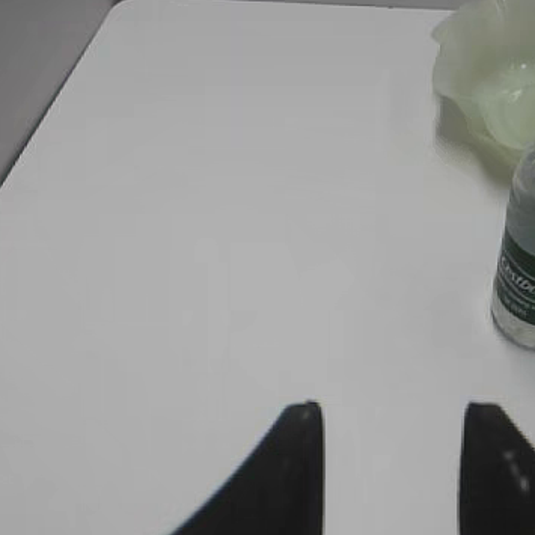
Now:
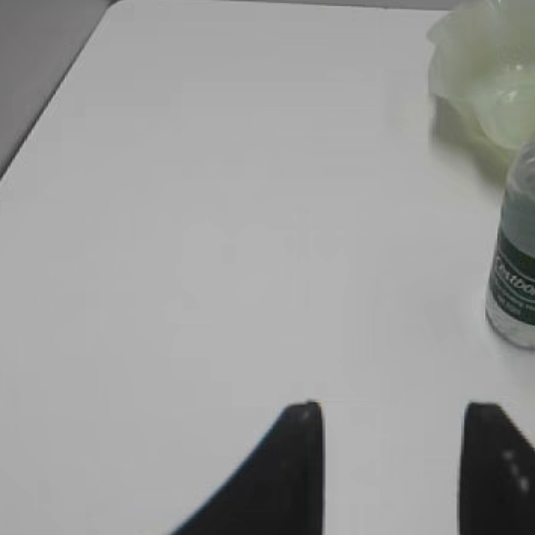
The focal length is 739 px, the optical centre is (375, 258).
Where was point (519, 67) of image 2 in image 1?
[523, 66]
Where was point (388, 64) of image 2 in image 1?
[392, 63]
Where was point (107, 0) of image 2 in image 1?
[111, 0]
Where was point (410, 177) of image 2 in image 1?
[415, 177]
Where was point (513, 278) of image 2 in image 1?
[518, 278]
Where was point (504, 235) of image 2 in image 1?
[509, 236]
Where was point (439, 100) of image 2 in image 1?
[443, 99]
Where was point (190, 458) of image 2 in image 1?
[195, 460]
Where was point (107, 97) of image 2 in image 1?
[111, 97]
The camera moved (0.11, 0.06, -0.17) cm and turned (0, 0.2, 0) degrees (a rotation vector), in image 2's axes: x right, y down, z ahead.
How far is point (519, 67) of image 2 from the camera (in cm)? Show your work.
Match in image 1: (523, 66)
Lens distortion: small
Corrected for the turn = (523, 66) rotated by (0, -0.2, 0) degrees = (520, 66)
Shift in x = 520 - 519 = 1 px, too small to triangulate
Depth by eye: about 63.5 cm
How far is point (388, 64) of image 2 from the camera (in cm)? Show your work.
Match in image 1: (392, 63)
Lens distortion: small
Corrected for the turn = (392, 63) rotated by (0, -0.2, 0) degrees = (389, 63)
Shift in x = 389 - 388 = 1 px, too small to triangulate
Depth by eye: about 65.4 cm
